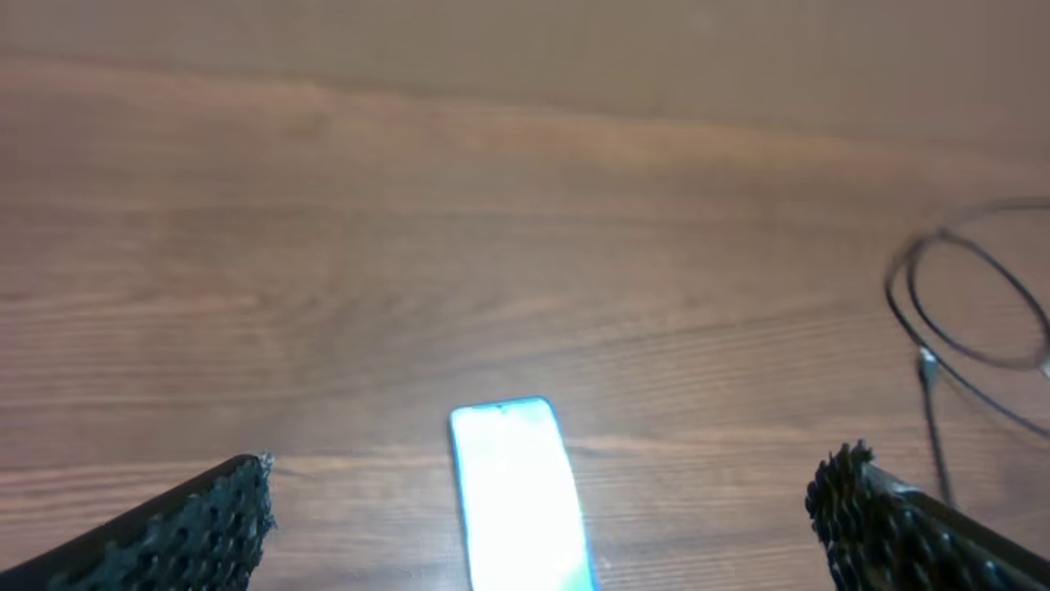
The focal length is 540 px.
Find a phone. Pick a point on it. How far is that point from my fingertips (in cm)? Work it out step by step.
Where the fingertips would meet: at (521, 486), depth ≈ 9.5 cm
Phone: at (522, 519), depth ≈ 35.2 cm
Ahead = object depth - fingertip depth = 35.2 - 9.5 = 25.7 cm
Right of the fingertips ≈ -0.2 cm
Down from the fingertips ≈ 11.3 cm
Total distance = √(ahead² + right² + down²) = √(25.7² + (-0.2)² + 11.3²) = 28.1 cm
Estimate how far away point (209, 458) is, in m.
0.34
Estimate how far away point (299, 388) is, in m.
0.37
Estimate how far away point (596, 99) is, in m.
0.61
